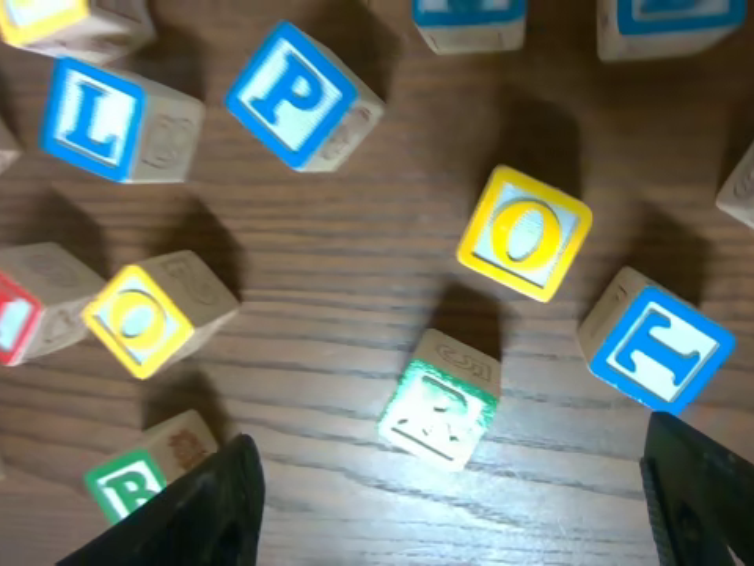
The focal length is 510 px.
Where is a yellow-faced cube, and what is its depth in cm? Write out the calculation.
Position in the image: (528, 228)
Edge pixels: (476, 210), (573, 257)
Span in the image = sqrt((573 - 476)^2 + (257 - 210)^2) = 108 px
Physical span: about 3.0 cm
Depth = focal length * physical span / span in the image = 510 * 3.0 / 108 = 14.2 cm
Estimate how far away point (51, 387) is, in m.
0.211
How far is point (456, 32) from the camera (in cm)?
13.9
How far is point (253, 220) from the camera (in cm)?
18.4
